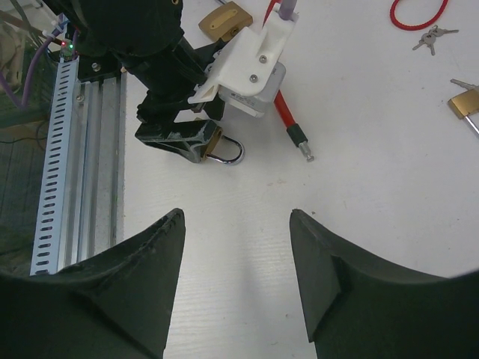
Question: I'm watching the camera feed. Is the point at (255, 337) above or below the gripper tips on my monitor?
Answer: below

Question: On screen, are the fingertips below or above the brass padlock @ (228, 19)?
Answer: below

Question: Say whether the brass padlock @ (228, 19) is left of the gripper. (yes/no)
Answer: yes

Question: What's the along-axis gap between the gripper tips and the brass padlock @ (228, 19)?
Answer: 37.3 cm

